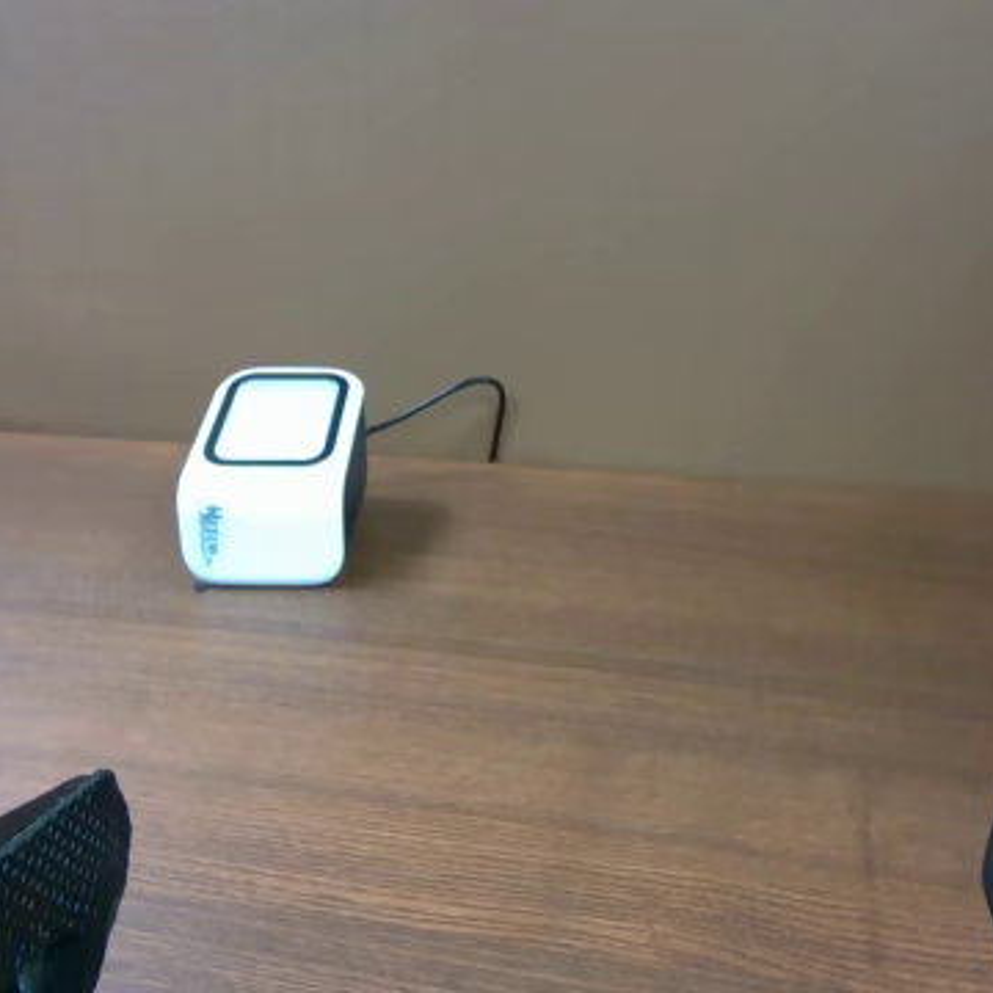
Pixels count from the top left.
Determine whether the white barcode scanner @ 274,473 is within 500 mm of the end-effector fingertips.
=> yes
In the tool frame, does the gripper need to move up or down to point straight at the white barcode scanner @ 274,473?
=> down
